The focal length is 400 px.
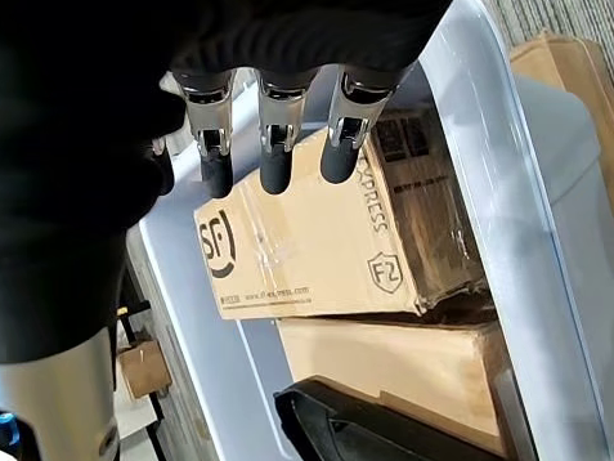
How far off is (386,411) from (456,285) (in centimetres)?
14.5

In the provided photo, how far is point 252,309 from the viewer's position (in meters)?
0.433

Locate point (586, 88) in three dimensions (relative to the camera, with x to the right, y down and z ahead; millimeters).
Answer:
(258, -131, 424)

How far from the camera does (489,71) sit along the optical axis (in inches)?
7.22

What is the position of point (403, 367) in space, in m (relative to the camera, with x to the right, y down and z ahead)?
(0.082, 0.118, 0.353)

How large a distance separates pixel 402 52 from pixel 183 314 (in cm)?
48.1

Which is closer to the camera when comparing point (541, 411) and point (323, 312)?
point (541, 411)

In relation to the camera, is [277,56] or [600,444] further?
[600,444]

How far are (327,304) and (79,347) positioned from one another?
29.0cm

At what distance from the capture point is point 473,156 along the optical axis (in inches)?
7.39

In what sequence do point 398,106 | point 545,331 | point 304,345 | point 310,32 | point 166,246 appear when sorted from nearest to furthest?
point 310,32 → point 545,331 → point 398,106 → point 304,345 → point 166,246

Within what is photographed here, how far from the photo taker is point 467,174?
0.623ft

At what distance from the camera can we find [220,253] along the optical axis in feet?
1.490

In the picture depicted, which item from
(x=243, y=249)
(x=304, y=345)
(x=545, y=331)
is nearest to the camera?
(x=545, y=331)

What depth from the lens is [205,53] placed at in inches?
3.17

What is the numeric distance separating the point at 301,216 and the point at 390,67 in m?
0.239

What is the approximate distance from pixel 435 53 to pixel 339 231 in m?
0.147

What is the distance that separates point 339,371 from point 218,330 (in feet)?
0.624

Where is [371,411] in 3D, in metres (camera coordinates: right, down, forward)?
(0.057, 0.163, 0.366)

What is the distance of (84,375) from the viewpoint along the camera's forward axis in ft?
0.201

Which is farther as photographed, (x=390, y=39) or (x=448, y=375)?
(x=448, y=375)

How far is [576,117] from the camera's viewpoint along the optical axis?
359mm

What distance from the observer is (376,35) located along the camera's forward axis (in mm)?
83
